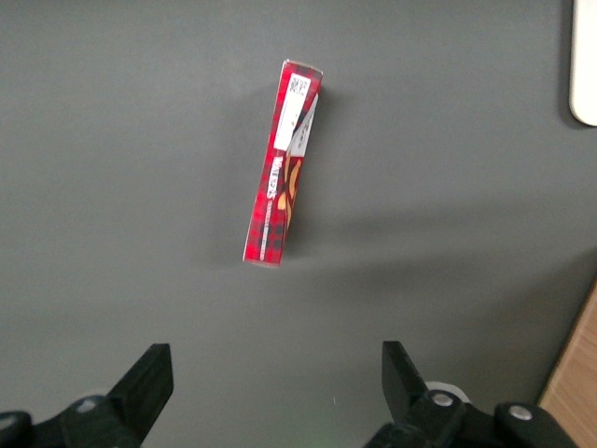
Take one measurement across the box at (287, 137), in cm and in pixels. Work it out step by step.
Physical span ≈ 21.4 cm
Opposite edges: (262, 264), (303, 64)
Span in pixels = √((303 − 262)² + (264 − 64)²) = 204 px
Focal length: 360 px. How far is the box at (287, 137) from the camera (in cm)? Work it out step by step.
Distance = focal length × physical span ÷ span in pixels = 360 × 21.4 ÷ 204 = 37.8 cm
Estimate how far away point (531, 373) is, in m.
0.55
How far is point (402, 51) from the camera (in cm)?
43.5
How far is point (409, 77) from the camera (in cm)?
44.2
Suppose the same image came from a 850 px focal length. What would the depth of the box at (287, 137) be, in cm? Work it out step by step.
Distance = focal length × physical span ÷ span in pixels = 850 × 21.4 ÷ 204 = 89.2 cm
